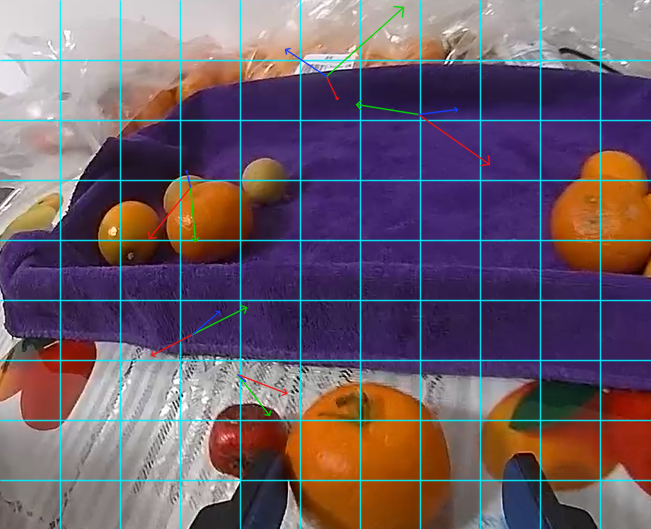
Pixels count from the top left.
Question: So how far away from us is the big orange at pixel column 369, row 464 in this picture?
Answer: About 9.9 cm from the camera.

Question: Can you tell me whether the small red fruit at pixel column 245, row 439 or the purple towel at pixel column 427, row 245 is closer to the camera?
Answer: The small red fruit is closer to the camera.

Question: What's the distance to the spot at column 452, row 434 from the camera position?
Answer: About 13.8 cm.

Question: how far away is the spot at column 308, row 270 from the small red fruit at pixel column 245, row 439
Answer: It comes to 5.5 cm.

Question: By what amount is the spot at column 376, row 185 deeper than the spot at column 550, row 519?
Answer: About 17.8 cm further away.

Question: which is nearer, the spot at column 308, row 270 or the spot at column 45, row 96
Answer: The spot at column 308, row 270 is closer.

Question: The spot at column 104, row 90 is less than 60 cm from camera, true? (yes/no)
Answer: Yes.

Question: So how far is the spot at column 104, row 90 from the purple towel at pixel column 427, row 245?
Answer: approx 30.6 cm

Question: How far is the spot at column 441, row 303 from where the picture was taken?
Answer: Roughly 14.2 cm from the viewpoint.

